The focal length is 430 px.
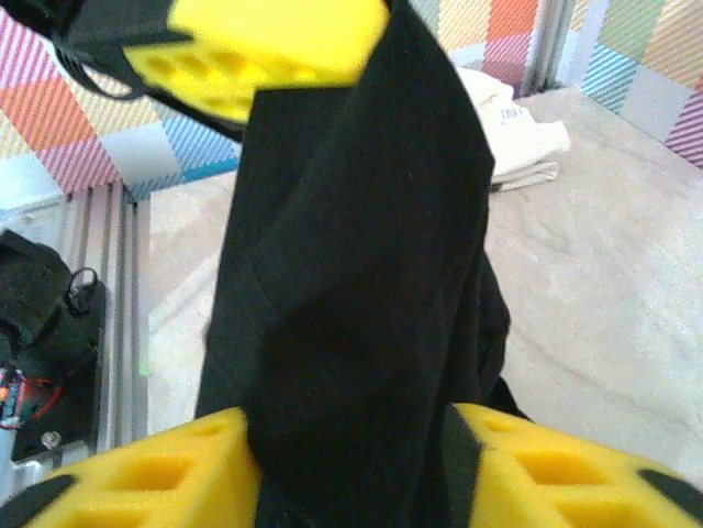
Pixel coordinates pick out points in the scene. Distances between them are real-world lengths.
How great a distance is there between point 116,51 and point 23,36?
1.820 feet

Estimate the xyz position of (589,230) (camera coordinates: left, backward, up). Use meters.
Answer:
(-0.280, -0.494, 0.040)

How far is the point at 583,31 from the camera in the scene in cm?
66.1

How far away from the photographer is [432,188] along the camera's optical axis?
0.09 meters

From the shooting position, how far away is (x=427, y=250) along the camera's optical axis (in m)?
0.09

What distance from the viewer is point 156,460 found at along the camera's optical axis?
0.232 ft

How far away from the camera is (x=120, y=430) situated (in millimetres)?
391

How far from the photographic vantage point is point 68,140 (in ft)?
1.93

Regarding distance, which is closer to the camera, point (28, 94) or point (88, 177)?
point (28, 94)

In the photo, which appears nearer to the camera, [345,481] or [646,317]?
[345,481]

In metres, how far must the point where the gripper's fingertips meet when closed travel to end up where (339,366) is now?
0.01

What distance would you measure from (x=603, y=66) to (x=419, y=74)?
723 millimetres

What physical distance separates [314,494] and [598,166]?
0.61 meters

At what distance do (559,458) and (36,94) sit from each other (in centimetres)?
67.8

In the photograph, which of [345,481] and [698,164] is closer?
[345,481]

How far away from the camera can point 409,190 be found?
3.45 inches

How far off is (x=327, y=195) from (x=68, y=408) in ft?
1.40

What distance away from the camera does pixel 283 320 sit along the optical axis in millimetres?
84

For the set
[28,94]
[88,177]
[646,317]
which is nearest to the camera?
[646,317]

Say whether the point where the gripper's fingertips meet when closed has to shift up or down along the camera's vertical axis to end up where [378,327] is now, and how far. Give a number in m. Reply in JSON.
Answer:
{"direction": "up", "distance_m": 0.022}

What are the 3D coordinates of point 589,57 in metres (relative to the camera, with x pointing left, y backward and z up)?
(-0.378, -0.664, 0.323)

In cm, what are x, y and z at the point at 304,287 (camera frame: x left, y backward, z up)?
(0.8, -8.3, -0.4)

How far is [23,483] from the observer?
1.196 feet

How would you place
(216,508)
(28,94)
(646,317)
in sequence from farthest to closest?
(28,94)
(646,317)
(216,508)

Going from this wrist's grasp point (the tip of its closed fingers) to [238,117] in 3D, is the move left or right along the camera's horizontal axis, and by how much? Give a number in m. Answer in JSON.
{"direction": "left", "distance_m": 0.031}

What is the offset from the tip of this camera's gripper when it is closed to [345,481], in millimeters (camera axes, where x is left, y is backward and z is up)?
(2, -4, -13)

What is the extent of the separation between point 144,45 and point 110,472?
0.08m
